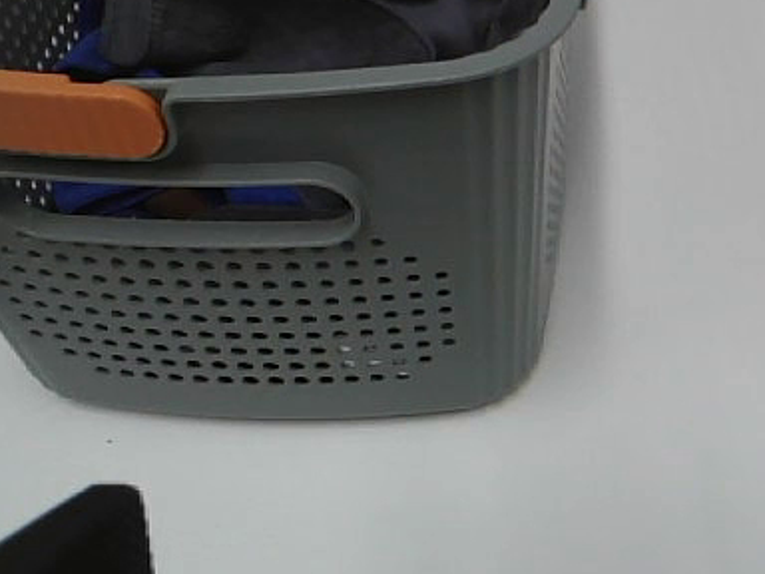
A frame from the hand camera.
Which border of the image, left or right, is nearer to the orange handle seen at (26, 116)?
1) left 2) right
Answer:
1
If this photo were flipped top-to-bottom, on which side would the orange handle seen at (26, 116) appear, left or right?
1) right 2) left
Answer:
2
